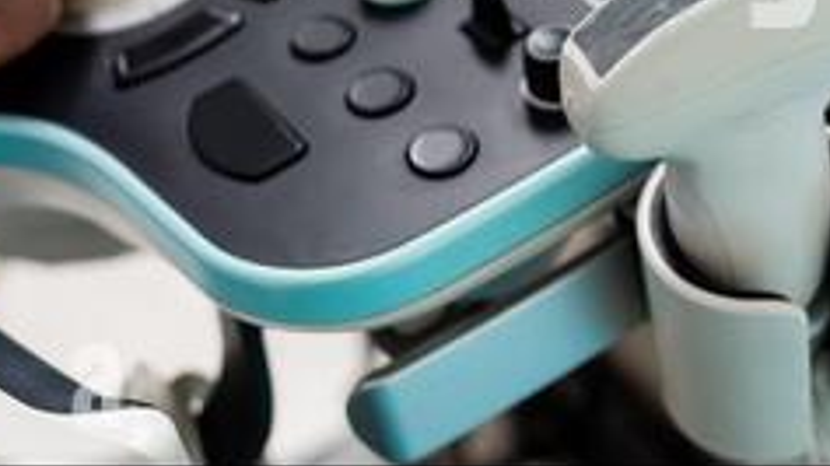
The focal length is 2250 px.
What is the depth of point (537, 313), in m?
0.629
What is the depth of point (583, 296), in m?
0.637
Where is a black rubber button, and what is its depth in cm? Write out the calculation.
Location: (173, 47)
Edge pixels: (113, 75), (239, 15)
Size in the image = √((239 - 113)² + (75 - 15)²) = 140 px
True size ≈ 4.1 cm
Depth = focal length × true size / size in the image = 2250 × 4.1 / 140 = 65.9 cm
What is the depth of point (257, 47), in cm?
66.3
